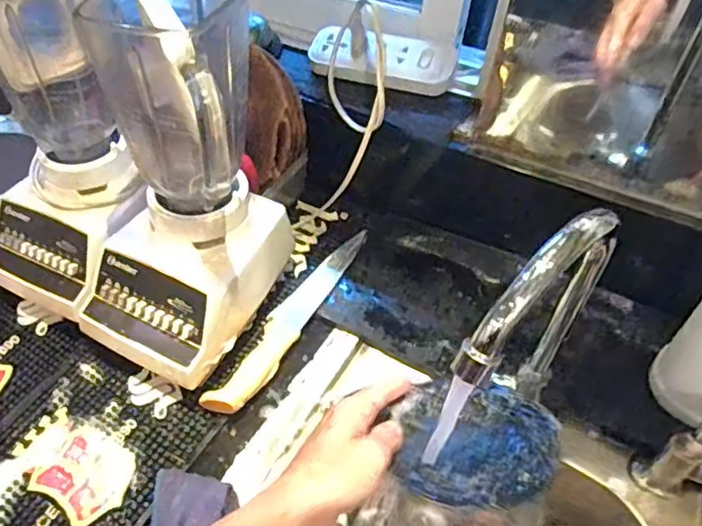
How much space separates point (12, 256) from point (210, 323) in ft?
0.955

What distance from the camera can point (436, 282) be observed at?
0.734 metres

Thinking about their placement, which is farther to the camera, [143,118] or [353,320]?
[353,320]

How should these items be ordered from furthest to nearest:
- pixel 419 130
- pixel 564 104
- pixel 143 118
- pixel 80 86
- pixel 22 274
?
pixel 564 104
pixel 419 130
pixel 22 274
pixel 80 86
pixel 143 118

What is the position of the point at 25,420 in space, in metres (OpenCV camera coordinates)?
(-0.341, 0.166, 0.568)

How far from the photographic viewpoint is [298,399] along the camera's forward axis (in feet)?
2.047

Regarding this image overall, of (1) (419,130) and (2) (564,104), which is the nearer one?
(1) (419,130)

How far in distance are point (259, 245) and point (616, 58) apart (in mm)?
587

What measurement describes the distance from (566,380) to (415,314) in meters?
0.165

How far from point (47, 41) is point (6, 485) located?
428mm

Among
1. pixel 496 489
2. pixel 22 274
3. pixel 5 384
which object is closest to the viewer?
pixel 496 489

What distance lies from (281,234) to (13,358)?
1.112 feet

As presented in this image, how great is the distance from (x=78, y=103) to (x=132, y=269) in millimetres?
177

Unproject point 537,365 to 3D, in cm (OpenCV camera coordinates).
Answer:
(16.2, 9.3, 57.0)

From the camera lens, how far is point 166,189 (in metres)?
0.545

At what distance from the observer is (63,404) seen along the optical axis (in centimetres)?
58.3

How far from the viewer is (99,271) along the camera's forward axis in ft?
1.958

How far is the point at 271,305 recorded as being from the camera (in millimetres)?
698

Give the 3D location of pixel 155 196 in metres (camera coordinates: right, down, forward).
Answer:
(-0.199, -0.067, 0.577)

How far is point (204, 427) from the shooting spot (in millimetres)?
584

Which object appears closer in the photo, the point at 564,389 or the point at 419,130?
the point at 564,389

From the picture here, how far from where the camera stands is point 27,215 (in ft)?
2.073

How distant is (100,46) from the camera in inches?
17.81
